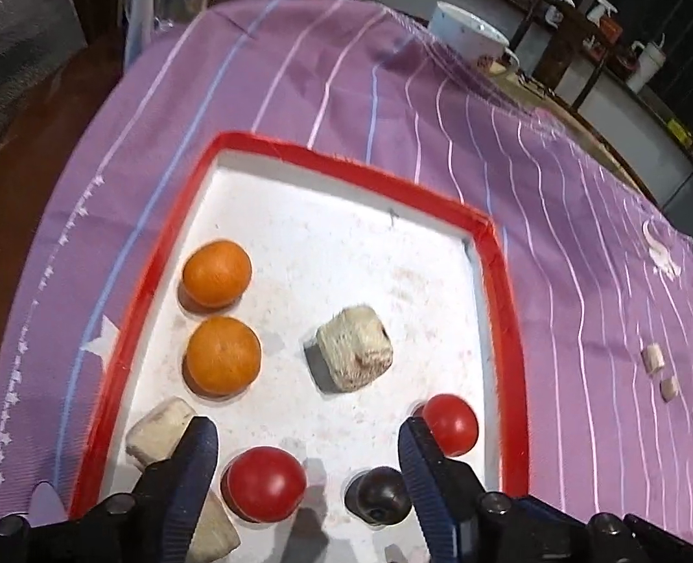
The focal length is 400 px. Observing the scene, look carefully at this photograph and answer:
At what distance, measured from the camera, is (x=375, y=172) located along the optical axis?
259 mm

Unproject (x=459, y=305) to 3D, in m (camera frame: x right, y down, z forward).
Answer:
(0.076, 0.015, 0.260)

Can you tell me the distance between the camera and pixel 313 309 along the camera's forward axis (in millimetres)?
218

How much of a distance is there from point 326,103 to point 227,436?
24.9cm

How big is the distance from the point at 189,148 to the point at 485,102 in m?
0.399

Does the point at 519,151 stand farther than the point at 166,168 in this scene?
Yes

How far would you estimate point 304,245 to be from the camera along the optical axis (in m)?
0.240

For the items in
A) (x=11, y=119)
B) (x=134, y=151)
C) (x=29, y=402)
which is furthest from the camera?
(x=11, y=119)

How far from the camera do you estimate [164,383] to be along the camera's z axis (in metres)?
0.168

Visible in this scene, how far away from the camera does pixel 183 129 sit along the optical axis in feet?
0.803

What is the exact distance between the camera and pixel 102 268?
0.612 feet

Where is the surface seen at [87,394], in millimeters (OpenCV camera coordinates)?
(-121, 51, 153)

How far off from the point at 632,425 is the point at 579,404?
0.086 meters

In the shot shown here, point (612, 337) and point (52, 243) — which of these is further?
point (612, 337)

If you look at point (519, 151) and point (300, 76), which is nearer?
point (300, 76)

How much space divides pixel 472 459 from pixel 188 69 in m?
0.323

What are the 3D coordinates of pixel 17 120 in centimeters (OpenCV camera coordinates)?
(-30.3, -16.6, 26.0)

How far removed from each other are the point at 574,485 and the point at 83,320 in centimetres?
32.3

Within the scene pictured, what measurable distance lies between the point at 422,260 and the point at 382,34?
26.7cm

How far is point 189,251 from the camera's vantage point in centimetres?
21.1

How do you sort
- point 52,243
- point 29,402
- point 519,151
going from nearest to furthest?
1. point 29,402
2. point 52,243
3. point 519,151

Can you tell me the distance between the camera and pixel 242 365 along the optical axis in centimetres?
16.3

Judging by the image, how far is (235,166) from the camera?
0.252 meters
